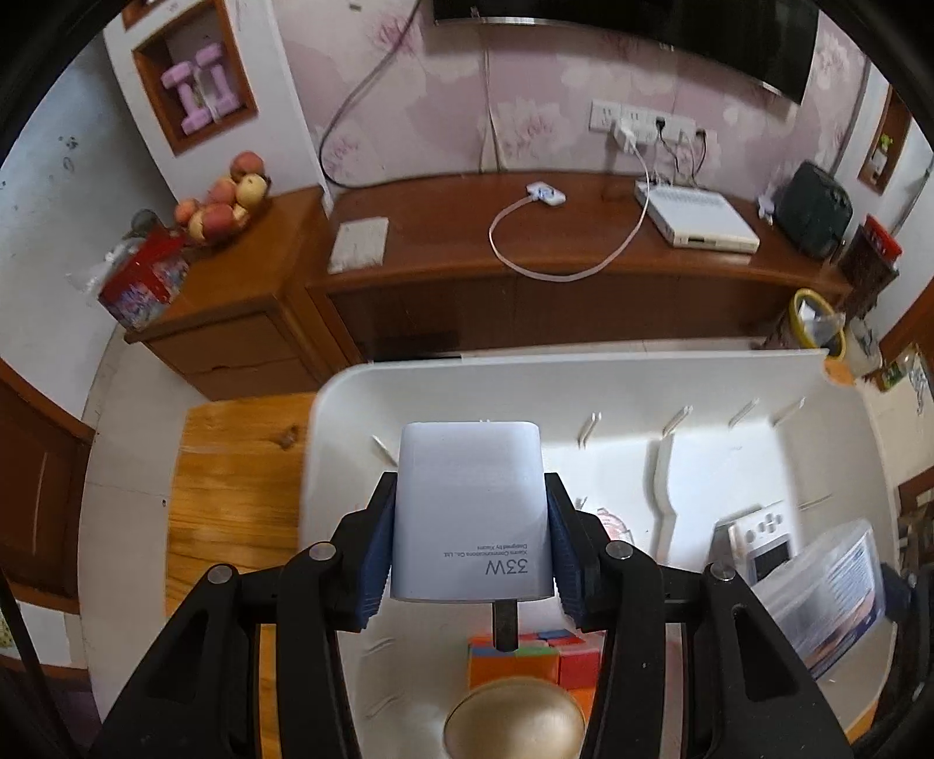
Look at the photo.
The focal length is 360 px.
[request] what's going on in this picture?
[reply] a black gripper is working over a big white bin of odds and ends in a living room, with a wooden tv stand and a floral wall behind it.
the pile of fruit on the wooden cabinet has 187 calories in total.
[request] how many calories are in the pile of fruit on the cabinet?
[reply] the pile of fruit has 187 calories.
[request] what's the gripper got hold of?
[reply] a white 33w power adapter
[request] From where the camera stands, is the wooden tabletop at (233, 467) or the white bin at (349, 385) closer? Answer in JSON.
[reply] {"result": "white bin"}
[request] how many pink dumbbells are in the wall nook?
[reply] there are two pink dumbbells.
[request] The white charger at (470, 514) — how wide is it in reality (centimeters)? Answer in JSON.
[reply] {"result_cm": 4.3}
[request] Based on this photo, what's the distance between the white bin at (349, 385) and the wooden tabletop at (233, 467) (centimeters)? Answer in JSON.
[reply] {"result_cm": 14.9}
